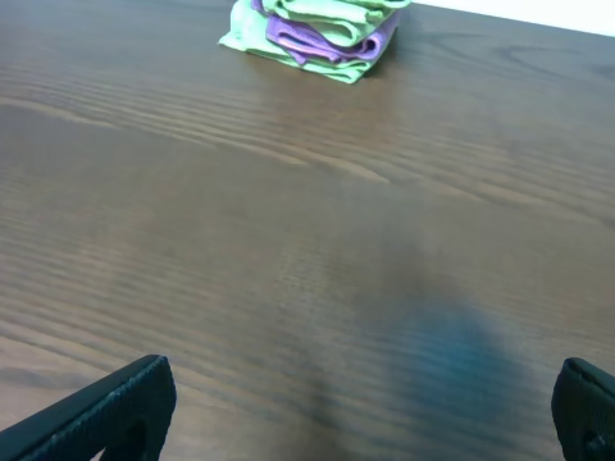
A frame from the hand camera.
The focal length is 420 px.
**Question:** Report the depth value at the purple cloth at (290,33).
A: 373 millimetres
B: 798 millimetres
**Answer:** A

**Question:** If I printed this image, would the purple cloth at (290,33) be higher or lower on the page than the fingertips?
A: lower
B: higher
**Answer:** B

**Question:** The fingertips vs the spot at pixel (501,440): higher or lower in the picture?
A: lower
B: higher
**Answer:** B

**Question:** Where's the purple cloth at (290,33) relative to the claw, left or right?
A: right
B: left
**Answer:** B

